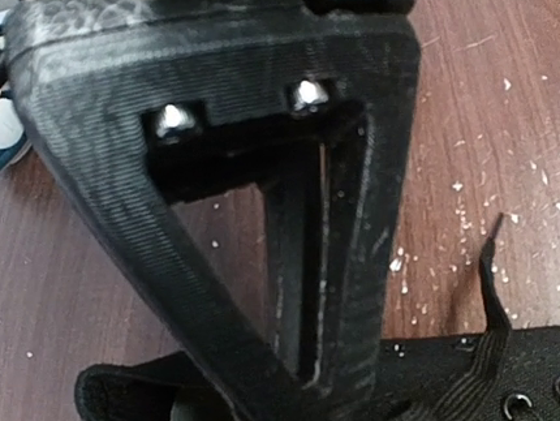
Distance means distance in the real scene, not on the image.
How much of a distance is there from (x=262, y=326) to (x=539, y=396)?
0.12 m

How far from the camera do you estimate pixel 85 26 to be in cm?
5.0

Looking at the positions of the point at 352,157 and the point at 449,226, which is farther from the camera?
the point at 449,226

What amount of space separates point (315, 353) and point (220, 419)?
10.1 centimetres

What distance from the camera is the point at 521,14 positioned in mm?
206

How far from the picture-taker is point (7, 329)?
0.857 ft

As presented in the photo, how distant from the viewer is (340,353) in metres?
0.07

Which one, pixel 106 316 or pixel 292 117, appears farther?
pixel 106 316

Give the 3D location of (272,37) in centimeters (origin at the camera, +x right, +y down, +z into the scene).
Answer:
(-0.1, -2.5, 6.0)

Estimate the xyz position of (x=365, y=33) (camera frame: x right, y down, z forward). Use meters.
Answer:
(0.014, -0.029, 0.066)

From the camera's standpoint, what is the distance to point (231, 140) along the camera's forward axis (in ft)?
0.21

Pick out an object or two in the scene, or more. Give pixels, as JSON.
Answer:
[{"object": "flat black lace", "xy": [451, 395]}]

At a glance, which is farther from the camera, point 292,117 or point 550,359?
point 550,359

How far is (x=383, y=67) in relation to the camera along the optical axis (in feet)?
0.23

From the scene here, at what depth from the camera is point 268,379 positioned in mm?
68

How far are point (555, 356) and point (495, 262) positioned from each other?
63mm

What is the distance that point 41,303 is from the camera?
257 mm
